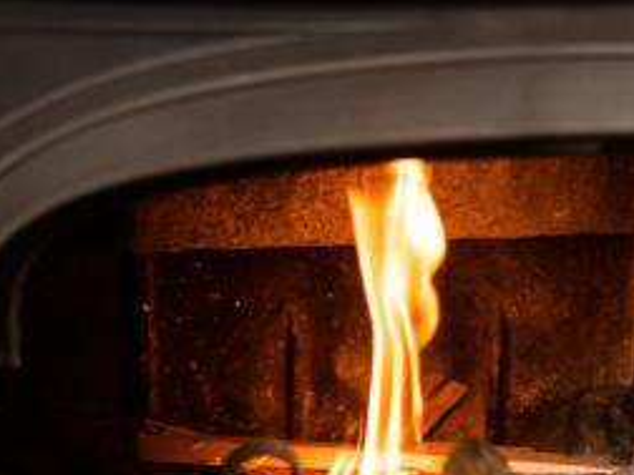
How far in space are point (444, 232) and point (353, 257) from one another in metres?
0.09

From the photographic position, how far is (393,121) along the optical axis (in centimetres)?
129

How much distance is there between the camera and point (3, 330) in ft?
4.46

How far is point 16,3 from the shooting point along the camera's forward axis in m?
1.27

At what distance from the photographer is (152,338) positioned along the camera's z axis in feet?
5.95

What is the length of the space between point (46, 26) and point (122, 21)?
0.05 m

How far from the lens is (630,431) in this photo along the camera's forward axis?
190cm

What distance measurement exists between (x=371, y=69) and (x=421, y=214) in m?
0.44

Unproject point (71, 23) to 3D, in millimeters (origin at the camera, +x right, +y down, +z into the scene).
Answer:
(-146, -127, 1273)

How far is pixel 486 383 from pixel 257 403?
20 centimetres

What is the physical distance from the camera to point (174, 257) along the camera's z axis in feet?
5.89

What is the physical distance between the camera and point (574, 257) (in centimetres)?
184

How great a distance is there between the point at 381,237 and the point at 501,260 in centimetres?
17

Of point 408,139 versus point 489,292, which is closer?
point 408,139

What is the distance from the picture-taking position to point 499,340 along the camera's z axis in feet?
6.13

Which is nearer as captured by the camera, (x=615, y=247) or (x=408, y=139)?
(x=408, y=139)

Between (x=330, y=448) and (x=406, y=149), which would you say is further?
(x=330, y=448)

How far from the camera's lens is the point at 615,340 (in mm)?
1874

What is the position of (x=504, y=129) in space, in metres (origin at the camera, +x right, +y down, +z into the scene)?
(0.11, -0.07, 1.30)

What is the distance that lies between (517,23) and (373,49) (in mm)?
89

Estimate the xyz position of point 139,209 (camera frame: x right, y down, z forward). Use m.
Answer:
(-0.14, -0.02, 1.73)
